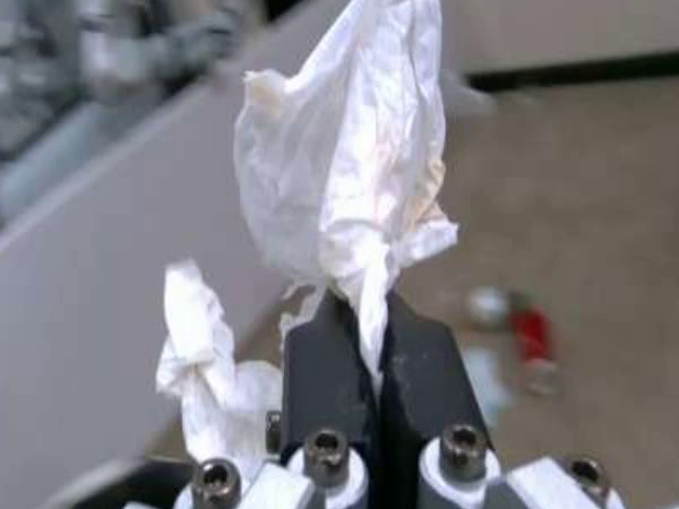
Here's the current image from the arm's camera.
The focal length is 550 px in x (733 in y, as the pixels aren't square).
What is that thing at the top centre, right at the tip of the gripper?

It's a crumpled, thin white piece of something that looks like paper or tissue.

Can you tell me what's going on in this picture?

A gripper with black fingers is holding a crumpled white sheet above a blurry brownish surface, with another crumpled white piece to the left, a few small items including a red one to the right, and a pale wall-like panel and grey equipment behind.

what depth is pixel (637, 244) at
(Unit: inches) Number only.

40.5

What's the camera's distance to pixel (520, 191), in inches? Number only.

50.5

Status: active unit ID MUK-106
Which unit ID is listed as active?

The active unit ID is MUK-106.

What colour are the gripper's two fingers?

The gripper's fingers are black.

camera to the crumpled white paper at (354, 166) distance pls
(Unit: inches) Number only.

5.1

